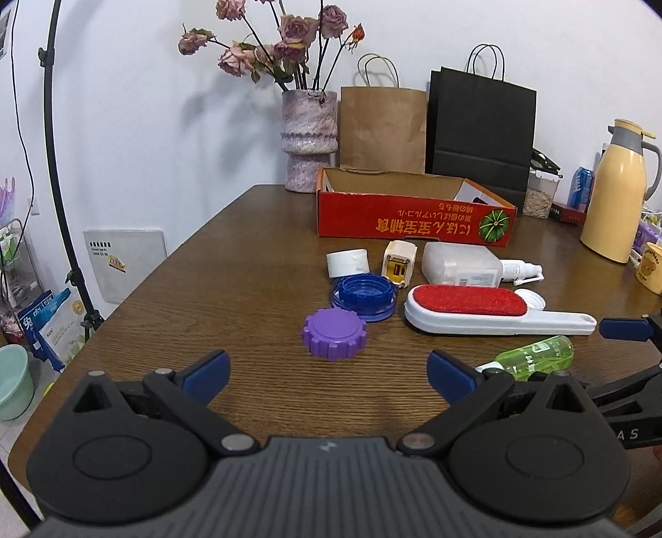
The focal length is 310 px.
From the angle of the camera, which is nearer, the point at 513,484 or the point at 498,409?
the point at 513,484

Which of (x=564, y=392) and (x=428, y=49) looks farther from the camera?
(x=428, y=49)

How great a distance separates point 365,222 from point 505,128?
0.453 meters

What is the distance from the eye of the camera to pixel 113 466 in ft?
0.134

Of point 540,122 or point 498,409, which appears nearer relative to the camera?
point 498,409

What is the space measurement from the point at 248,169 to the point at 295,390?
0.712 metres

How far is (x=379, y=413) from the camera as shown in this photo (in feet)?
0.640

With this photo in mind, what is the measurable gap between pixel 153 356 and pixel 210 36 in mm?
672

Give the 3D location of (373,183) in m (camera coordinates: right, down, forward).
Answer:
(0.094, -0.198, 0.636)

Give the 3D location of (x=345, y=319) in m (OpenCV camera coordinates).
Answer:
(0.014, 0.036, 0.258)

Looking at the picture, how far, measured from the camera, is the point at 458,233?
0.454 meters

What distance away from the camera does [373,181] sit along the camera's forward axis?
0.635 m

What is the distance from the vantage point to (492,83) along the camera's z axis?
1.725 ft

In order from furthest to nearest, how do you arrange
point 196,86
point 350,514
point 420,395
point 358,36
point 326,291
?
1. point 196,86
2. point 358,36
3. point 326,291
4. point 420,395
5. point 350,514

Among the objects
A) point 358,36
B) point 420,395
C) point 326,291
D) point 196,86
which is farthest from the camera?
point 196,86

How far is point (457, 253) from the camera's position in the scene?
0.334 m

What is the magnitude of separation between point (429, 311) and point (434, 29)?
0.732 metres

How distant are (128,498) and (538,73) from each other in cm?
99.9

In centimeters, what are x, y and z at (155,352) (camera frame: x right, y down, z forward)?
(-15.1, 6.7, 23.2)

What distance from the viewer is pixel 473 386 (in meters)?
0.096

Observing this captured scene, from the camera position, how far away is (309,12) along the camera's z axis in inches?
22.09

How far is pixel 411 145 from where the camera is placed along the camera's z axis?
0.649 meters

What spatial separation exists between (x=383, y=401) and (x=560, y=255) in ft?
1.566
